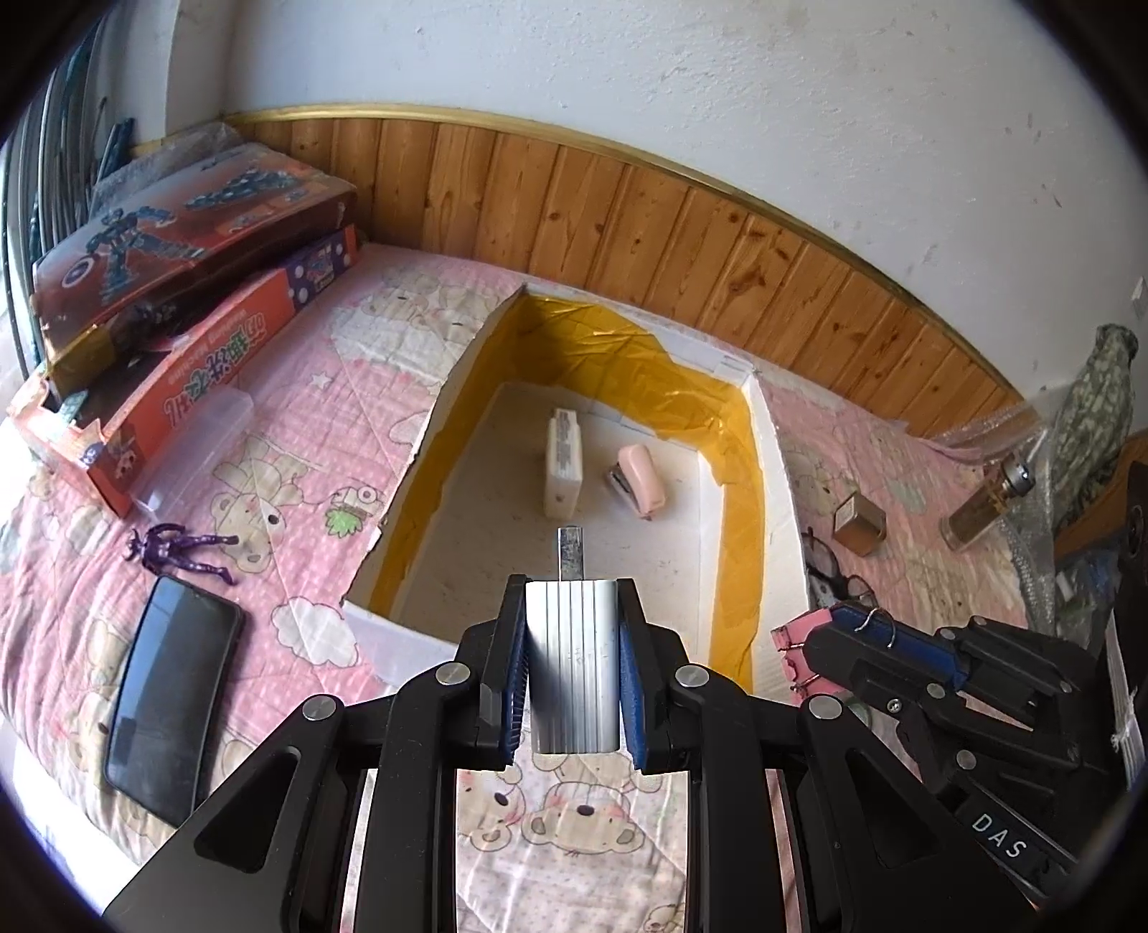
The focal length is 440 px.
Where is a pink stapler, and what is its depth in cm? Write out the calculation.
Pixel: (639, 479)
Edge pixels: (621, 447), (651, 518)
Apparent size = √((651 - 621)² + (518 - 447)²) = 77 px
True size ≈ 6.5 cm
Depth = focal length · true size / apparent size = 440 · 6.5 / 77 = 37.1 cm
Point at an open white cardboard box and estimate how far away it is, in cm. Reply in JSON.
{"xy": [780, 503], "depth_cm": 27.1}
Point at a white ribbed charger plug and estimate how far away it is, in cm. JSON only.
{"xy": [572, 664], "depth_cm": 9.4}
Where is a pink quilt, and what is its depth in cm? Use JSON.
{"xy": [302, 460], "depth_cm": 32.5}
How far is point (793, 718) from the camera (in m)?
0.068
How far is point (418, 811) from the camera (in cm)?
4.6
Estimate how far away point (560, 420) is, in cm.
35.1
